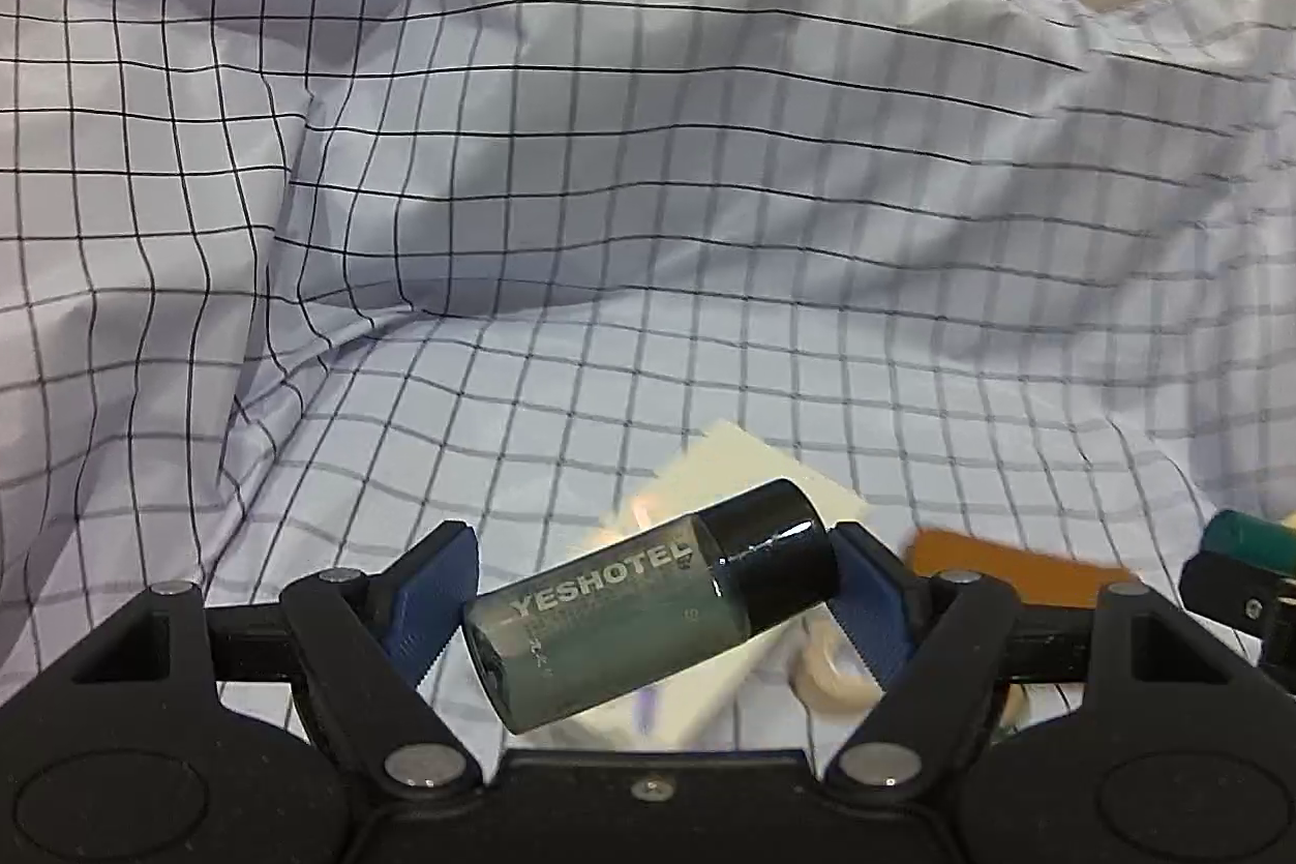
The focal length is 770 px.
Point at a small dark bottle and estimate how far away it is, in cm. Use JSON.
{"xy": [559, 642], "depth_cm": 12.5}
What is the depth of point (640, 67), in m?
0.40
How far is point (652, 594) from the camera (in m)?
0.13
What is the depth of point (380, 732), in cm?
6.3
